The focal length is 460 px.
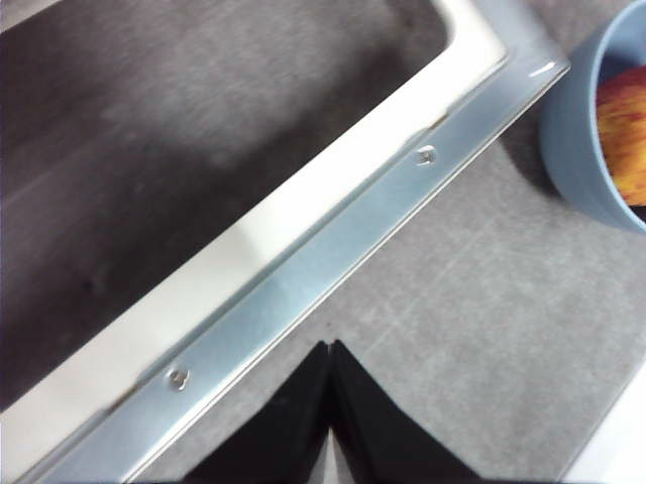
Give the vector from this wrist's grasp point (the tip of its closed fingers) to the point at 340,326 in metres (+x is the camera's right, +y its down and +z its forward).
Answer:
(0.004, 0.011, 0.100)

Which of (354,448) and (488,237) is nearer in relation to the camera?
(354,448)

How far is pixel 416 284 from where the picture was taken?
23.8cm

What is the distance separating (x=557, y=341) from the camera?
27.1 centimetres

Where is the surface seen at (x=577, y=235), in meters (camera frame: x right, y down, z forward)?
(0.149, -0.004, 0.278)

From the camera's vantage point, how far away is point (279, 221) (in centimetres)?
17.1

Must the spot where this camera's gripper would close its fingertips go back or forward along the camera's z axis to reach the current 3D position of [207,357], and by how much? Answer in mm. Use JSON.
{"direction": "forward", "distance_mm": 36}

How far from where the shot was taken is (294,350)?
215 mm

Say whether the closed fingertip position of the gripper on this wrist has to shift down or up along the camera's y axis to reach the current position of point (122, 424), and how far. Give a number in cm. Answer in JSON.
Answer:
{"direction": "down", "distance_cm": 3.0}

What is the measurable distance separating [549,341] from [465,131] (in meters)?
0.147

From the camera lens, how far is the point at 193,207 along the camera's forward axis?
19.8cm

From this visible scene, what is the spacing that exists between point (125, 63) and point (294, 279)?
0.114 meters

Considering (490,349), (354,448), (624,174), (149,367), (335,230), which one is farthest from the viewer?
(490,349)

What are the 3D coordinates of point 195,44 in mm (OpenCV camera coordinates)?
(-58, -85, 199)

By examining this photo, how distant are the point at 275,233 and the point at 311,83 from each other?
0.286 feet

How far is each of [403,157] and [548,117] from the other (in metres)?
0.101

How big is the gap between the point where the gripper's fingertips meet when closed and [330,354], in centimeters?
1.4

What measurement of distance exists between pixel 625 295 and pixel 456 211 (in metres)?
0.136

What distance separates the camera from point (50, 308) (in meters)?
0.179

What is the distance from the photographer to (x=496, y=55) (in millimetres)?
200

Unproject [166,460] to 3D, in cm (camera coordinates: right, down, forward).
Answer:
(-6.9, 9.2, 19.4)

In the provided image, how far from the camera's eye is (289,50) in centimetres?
21.3

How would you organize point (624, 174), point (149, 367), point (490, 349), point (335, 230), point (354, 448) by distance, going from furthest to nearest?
1. point (490, 349)
2. point (624, 174)
3. point (335, 230)
4. point (149, 367)
5. point (354, 448)

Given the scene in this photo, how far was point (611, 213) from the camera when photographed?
0.729 feet

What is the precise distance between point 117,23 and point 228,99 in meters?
0.052

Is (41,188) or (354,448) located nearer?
(354,448)

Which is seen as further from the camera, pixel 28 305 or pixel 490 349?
pixel 490 349
